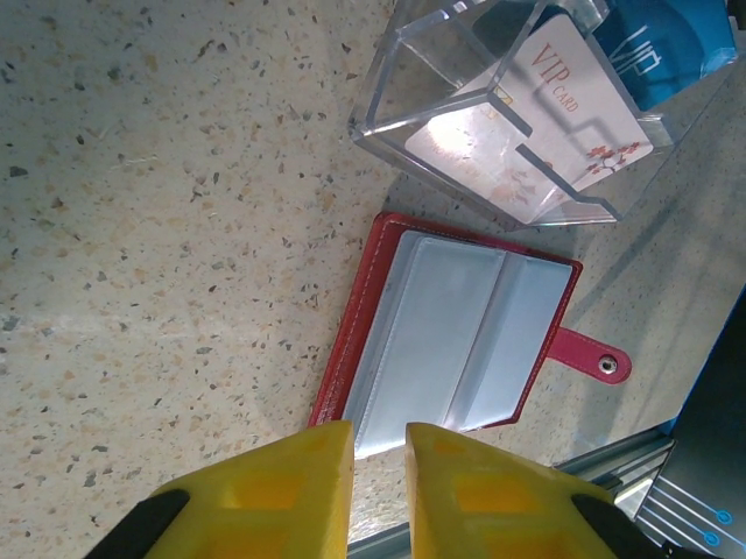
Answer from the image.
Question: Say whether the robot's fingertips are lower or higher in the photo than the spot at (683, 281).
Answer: Lower.

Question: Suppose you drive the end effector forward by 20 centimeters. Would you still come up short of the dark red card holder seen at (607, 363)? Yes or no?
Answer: No.

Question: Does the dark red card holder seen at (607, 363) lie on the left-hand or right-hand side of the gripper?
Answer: right

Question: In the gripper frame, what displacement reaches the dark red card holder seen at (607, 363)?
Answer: 13.3 centimeters to the right, 9.1 centimeters down and 14.8 centimeters forward.

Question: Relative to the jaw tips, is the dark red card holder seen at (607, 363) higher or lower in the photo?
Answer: Higher.

